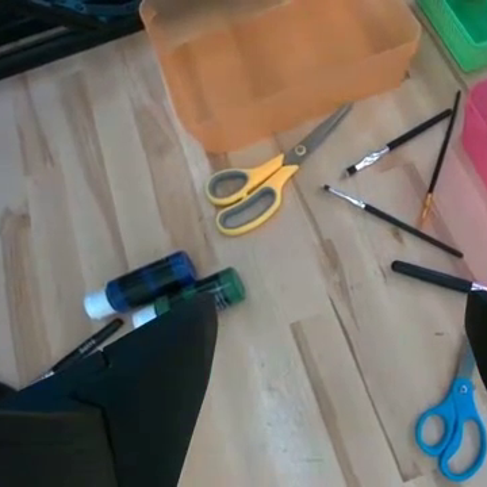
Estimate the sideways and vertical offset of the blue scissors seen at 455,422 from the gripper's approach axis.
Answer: Move the gripper 0.110 m to the right and 0.215 m down.
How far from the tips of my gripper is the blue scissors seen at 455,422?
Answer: 0.309 m, roughly.
